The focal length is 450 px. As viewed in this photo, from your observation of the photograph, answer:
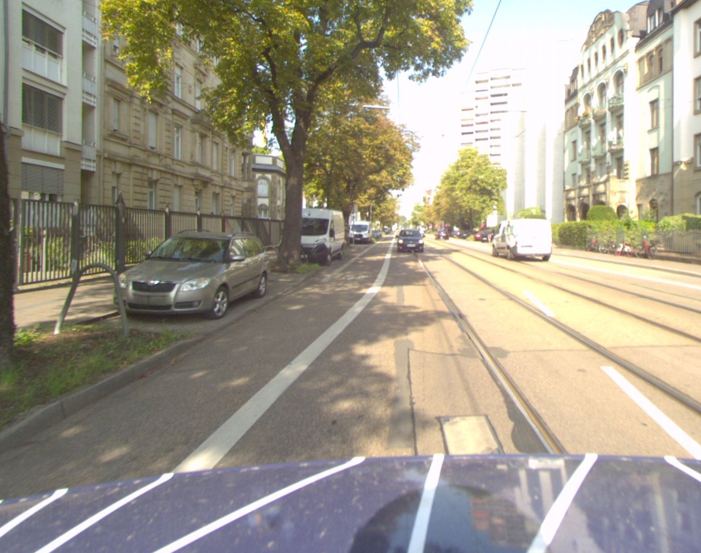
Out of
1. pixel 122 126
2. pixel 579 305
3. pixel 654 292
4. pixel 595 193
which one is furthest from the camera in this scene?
pixel 595 193

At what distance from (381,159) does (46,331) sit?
85.1 feet

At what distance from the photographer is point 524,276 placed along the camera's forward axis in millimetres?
14436

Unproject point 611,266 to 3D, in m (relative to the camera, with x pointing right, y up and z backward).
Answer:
(11.55, 0.38, -18.18)

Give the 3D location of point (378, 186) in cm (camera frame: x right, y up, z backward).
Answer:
(416, 1213, -6057)

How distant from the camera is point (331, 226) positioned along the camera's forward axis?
1974 centimetres

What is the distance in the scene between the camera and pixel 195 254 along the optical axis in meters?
9.14

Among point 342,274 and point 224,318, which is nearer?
point 224,318

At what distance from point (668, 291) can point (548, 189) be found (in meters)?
44.9

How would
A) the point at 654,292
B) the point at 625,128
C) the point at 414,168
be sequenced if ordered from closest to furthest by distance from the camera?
the point at 654,292, the point at 625,128, the point at 414,168

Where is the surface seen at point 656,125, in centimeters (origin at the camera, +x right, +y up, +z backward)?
(2203, 1080, -2802)

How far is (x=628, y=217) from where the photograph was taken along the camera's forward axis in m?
26.2

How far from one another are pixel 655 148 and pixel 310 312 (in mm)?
30582

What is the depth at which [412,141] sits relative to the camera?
1219 inches

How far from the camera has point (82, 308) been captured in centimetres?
985

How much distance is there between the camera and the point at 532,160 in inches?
2299

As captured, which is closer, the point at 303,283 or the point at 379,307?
the point at 379,307

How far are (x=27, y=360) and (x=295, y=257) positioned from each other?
10656 mm

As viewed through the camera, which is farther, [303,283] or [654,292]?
[303,283]

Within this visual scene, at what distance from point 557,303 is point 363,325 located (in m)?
4.36

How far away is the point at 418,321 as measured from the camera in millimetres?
7993

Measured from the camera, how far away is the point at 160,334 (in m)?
8.18

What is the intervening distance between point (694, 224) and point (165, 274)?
21.3 metres
